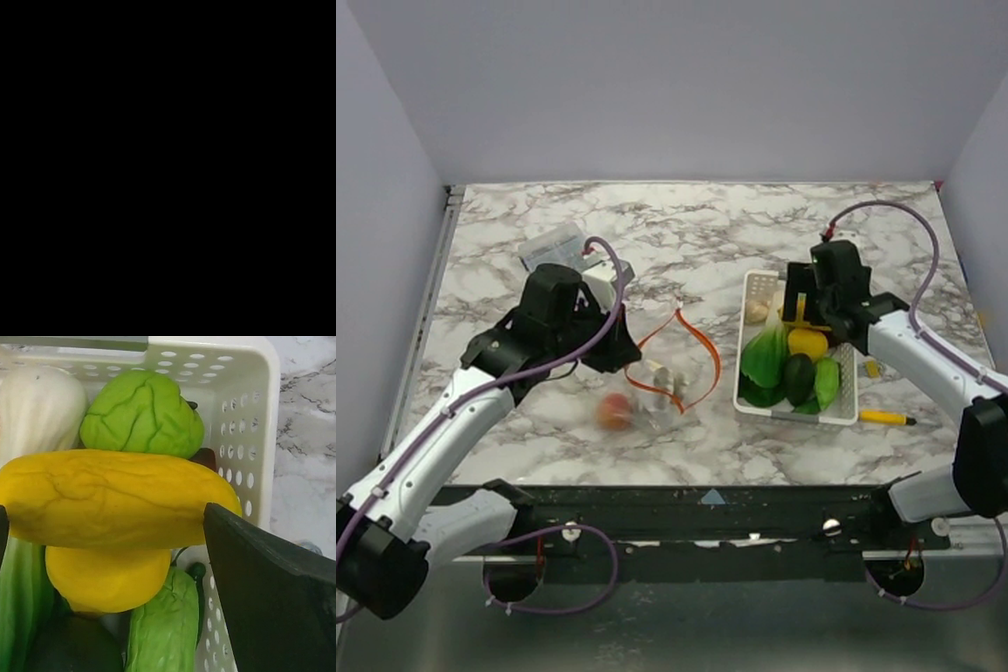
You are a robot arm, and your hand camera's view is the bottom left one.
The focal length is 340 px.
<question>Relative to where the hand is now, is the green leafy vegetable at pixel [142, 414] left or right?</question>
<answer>Right.</answer>
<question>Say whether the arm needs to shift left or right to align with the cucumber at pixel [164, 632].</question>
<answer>Right.</answer>
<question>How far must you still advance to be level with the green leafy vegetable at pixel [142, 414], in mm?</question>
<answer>~55 mm.</answer>
